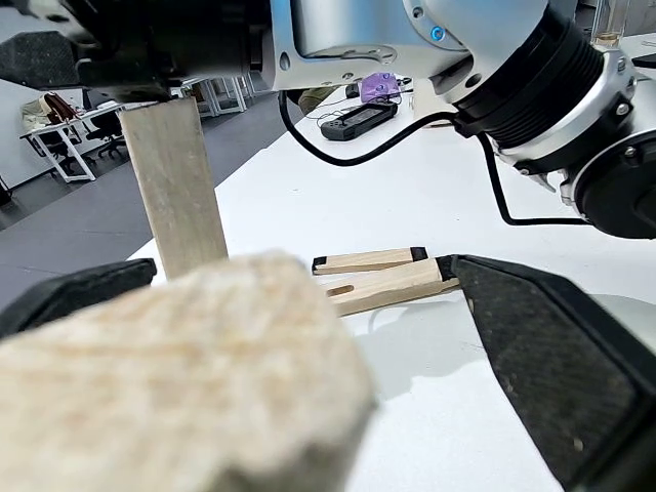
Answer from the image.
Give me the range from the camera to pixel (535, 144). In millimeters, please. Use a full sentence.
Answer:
The depth of pixel (535, 144) is 178 mm.
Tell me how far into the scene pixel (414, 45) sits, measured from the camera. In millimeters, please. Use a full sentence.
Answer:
The range from the camera to pixel (414, 45) is 139 mm.
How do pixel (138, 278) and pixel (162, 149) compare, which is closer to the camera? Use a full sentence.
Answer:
Between pixel (138, 278) and pixel (162, 149), the one more in the foreground is pixel (138, 278).
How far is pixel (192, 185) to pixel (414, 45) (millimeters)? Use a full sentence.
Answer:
The 3D distance between pixel (192, 185) and pixel (414, 45) comes to 120 mm.
